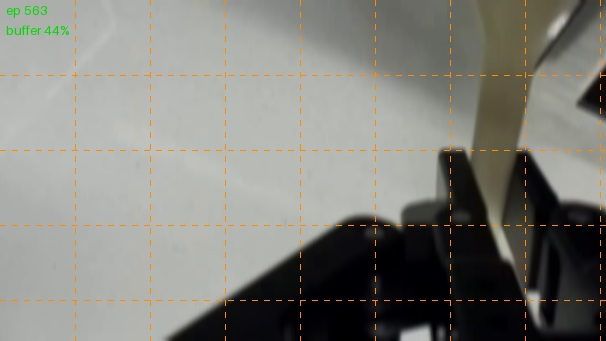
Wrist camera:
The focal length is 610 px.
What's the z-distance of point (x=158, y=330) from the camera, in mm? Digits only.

277

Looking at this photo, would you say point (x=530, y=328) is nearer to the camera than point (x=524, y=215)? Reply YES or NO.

YES.

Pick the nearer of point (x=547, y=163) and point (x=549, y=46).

point (x=549, y=46)

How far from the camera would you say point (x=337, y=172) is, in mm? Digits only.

212

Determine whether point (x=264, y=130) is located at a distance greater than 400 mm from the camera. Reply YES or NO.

NO.

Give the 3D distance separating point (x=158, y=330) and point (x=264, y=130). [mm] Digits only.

119

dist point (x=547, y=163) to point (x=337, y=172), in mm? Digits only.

71

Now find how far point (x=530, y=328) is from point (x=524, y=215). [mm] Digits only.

60

